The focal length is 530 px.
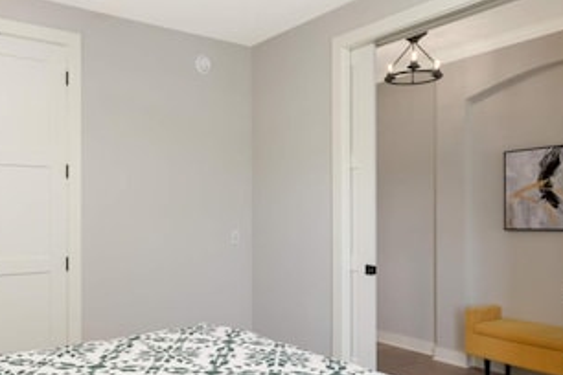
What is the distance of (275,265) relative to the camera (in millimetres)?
4241

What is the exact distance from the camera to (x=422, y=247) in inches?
211

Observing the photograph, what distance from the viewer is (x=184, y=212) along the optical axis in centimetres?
406

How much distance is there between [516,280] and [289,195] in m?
2.09

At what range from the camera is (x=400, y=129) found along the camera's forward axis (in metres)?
5.57

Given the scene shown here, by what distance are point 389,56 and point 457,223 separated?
163 cm

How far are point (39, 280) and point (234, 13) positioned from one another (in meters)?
2.28

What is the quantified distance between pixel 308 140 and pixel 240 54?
1.06 metres

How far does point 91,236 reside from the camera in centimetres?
353

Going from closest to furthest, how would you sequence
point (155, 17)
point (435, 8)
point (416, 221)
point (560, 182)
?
point (435, 8)
point (155, 17)
point (560, 182)
point (416, 221)

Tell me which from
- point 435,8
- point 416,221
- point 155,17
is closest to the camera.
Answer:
point 435,8

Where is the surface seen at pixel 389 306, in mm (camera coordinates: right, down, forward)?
(1067, 1228, 5606)

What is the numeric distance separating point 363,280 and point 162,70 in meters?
2.12

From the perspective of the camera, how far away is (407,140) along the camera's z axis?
5.51 meters

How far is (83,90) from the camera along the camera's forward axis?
355 cm

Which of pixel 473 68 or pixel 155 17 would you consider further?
pixel 473 68

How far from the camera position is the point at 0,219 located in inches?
124

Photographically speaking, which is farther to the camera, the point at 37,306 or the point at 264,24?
the point at 264,24

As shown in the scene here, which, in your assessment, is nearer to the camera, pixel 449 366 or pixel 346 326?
pixel 346 326

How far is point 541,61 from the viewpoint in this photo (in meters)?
4.49

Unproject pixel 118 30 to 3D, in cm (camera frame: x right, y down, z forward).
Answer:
(-118, -112, 374)

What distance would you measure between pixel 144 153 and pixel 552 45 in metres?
3.21

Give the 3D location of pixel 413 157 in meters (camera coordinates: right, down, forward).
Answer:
(1.25, -0.28, 5.47)
